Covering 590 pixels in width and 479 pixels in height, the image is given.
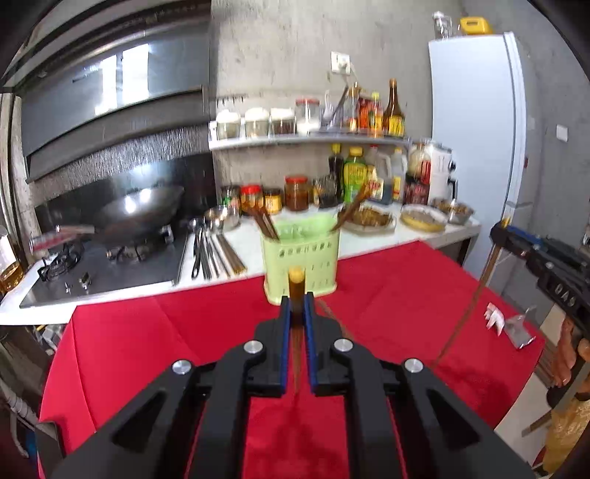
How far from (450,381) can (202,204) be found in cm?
90.0

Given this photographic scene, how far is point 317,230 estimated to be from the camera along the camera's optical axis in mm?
454

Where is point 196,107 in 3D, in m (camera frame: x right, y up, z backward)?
(-0.334, 0.480, -0.615)

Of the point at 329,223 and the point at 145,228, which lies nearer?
the point at 329,223

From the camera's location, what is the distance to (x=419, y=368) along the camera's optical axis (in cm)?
6.2

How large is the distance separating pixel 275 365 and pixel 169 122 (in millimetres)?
826

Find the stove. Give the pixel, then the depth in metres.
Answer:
(111, 269), 0.512 metres

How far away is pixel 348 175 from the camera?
0.893 meters

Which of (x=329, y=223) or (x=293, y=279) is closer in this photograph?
(x=293, y=279)

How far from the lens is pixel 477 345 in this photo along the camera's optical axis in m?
0.282

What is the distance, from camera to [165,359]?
297 mm

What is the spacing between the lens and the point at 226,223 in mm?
722

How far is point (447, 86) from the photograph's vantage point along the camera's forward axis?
72.3 cm

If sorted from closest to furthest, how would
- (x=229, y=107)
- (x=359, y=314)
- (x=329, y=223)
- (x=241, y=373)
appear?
(x=241, y=373) → (x=359, y=314) → (x=329, y=223) → (x=229, y=107)

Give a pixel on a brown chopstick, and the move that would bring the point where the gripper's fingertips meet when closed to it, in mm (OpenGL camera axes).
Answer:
(296, 291), offset (1, 13, 18)

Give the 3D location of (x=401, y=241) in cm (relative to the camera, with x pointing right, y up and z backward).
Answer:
(32.6, 2.0, -63.7)

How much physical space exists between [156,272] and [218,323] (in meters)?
0.263

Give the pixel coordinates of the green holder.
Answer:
(301,254)

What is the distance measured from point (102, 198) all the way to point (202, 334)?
2.479 ft

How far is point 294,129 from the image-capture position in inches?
27.90

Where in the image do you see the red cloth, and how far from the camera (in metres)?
(387, 295), 0.431 metres
